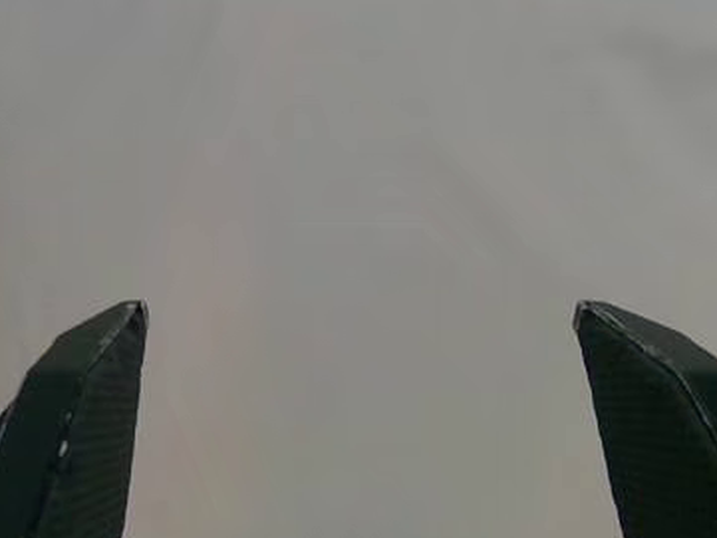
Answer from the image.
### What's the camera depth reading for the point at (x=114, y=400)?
90 millimetres

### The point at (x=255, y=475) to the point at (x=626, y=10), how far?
351 millimetres

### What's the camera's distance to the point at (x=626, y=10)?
493 millimetres

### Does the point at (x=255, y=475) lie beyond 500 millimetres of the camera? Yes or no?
no

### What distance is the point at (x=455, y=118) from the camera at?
461 millimetres

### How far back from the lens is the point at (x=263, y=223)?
440 millimetres

